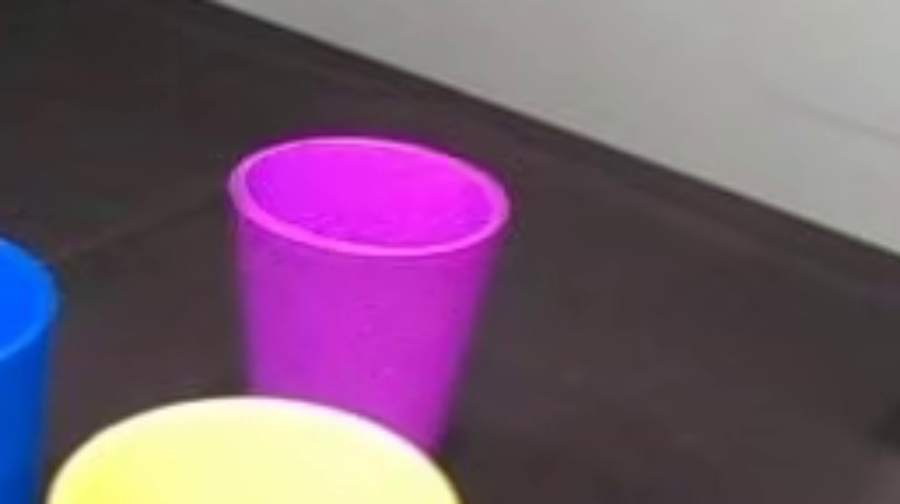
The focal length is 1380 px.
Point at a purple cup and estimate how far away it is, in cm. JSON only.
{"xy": [355, 330], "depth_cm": 31.0}
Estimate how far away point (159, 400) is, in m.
0.391
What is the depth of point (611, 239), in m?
0.506
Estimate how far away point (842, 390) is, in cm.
43.4
